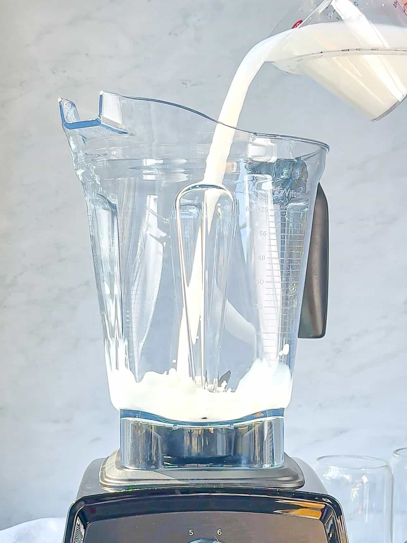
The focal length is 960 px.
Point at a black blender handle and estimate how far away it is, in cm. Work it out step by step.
Location: (316, 274)
Opposite edges: (312, 338), (320, 184)
Apparent size = √((320 - 312)² + (338 - 184)²) = 154 px
Actual size ≈ 10.5 cm
Distance = focal length × actual size / apparent size = 960 × 10.5 / 154 = 65.5 cm
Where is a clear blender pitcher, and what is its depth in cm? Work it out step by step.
Location: (195, 277)
Opposite edges: (171, 104), (217, 465)
Apparent size = √((217 - 171)² + (465 - 104)²) = 364 px
Actual size ≈ 23.2 cm
Distance = focal length × actual size / apparent size = 960 × 23.2 / 364 = 61.2 cm
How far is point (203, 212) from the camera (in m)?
0.608
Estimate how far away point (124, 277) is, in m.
0.621
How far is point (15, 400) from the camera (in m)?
0.832
